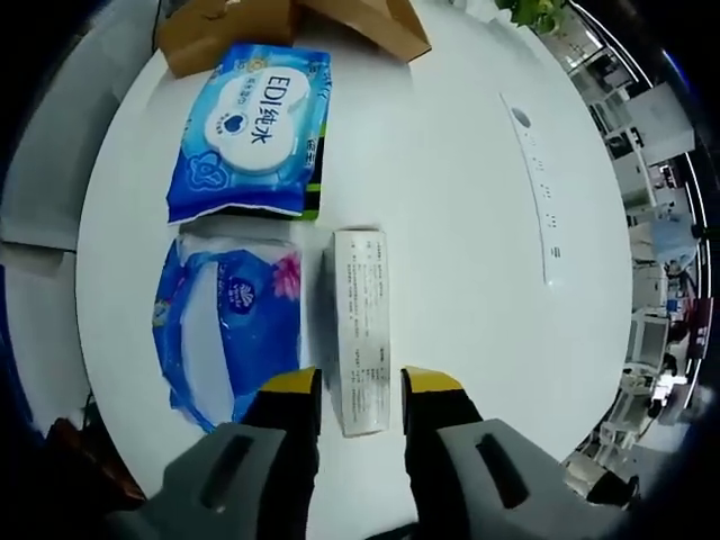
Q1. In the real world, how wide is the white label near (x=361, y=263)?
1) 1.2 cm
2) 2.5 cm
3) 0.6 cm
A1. 2)

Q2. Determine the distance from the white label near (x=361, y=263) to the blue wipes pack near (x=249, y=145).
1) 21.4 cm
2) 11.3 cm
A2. 2)

